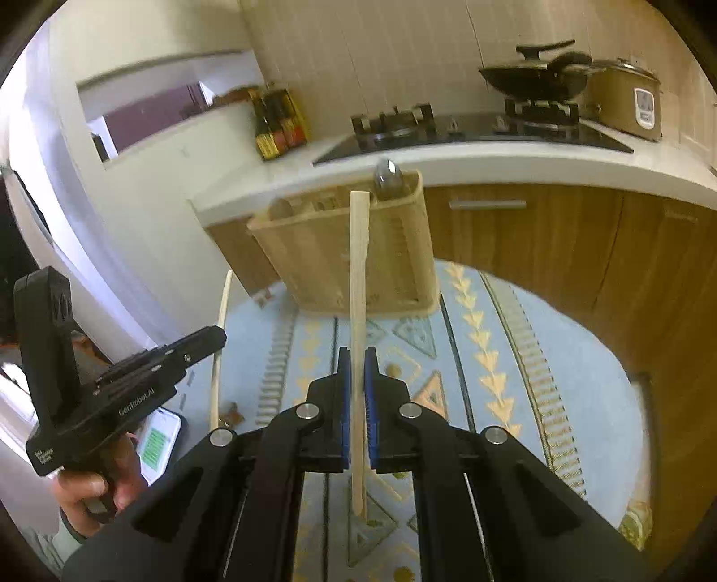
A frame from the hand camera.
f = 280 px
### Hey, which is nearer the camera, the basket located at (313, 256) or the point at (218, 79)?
The basket located at (313, 256) is closest.

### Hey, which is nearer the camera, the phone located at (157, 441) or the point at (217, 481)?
The point at (217, 481) is closest.

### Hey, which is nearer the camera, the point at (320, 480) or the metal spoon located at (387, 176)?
The point at (320, 480) is closest.

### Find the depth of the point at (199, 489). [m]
Somewhere near 0.044 m.

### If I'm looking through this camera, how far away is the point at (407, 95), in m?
I'd say 0.789 m.

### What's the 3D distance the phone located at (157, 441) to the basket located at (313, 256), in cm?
Somewhere around 33.5 cm.

